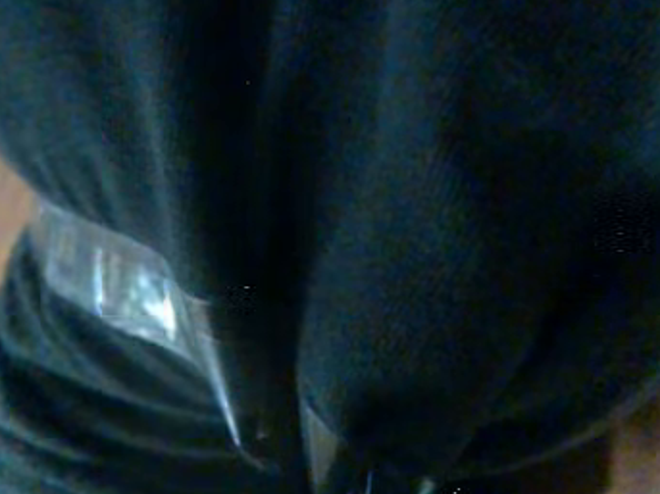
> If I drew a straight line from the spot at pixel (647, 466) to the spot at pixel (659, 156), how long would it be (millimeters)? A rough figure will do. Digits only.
46
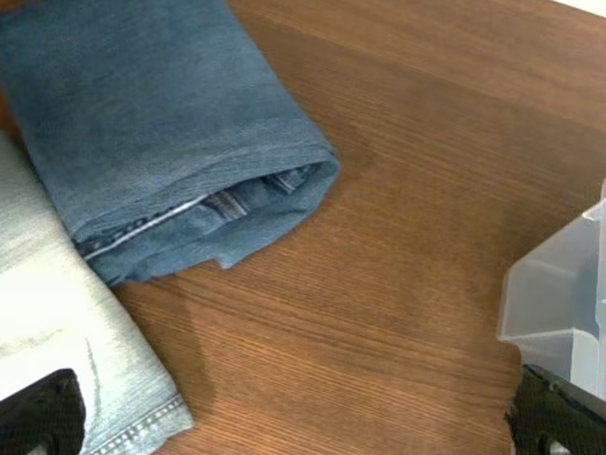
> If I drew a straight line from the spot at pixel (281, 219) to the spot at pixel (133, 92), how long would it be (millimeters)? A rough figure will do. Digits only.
139
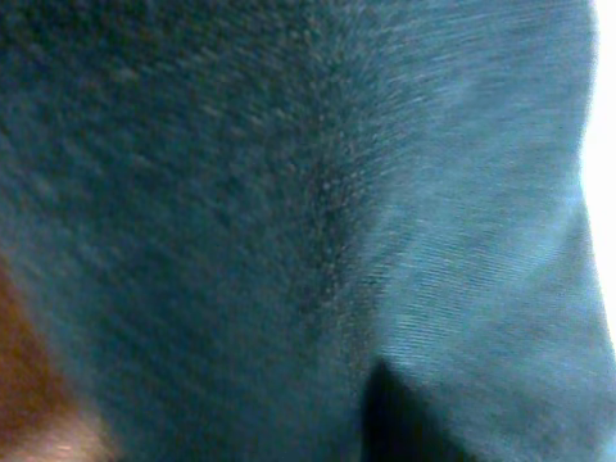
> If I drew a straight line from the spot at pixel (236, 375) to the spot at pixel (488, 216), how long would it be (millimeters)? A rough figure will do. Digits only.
88
